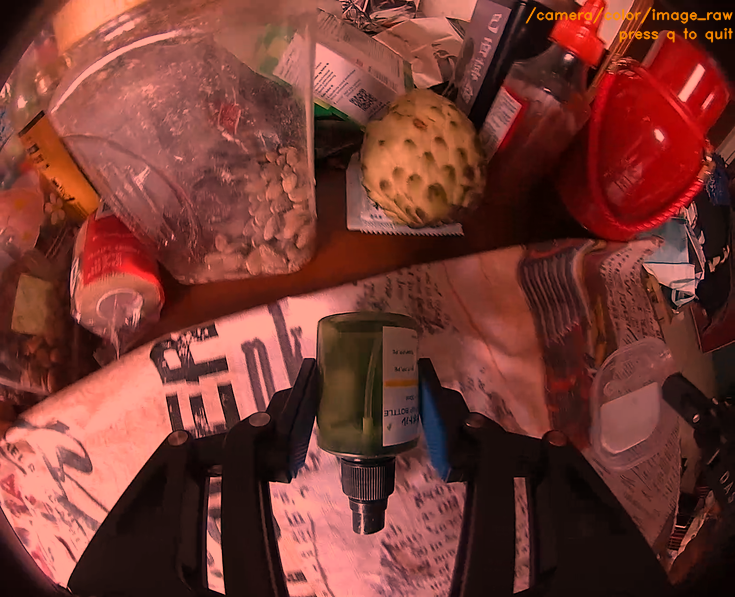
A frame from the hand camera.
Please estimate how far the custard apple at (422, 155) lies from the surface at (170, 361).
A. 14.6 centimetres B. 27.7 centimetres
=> A
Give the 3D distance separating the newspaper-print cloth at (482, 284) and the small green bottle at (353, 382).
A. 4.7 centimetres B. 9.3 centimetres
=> B
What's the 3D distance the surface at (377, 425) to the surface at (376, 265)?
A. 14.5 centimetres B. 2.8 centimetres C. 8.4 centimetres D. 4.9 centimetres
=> C
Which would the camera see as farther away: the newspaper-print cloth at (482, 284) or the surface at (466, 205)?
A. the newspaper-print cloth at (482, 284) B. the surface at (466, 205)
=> A
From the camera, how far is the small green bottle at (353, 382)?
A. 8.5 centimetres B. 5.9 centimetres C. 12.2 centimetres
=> A
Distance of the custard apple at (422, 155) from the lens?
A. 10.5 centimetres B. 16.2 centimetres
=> A
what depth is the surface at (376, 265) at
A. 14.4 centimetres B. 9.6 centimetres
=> A
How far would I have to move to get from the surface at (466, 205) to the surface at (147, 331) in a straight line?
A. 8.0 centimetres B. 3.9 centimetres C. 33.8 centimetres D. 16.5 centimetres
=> D
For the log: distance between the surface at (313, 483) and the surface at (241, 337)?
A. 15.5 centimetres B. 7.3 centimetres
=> B
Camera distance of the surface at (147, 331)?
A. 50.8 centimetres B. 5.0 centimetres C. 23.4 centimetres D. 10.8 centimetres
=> D
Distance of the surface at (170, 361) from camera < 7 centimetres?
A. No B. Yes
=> A
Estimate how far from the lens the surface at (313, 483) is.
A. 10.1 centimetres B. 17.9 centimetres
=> A
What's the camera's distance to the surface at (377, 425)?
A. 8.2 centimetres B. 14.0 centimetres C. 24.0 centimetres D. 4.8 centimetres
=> A
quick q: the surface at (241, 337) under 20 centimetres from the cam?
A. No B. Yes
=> B
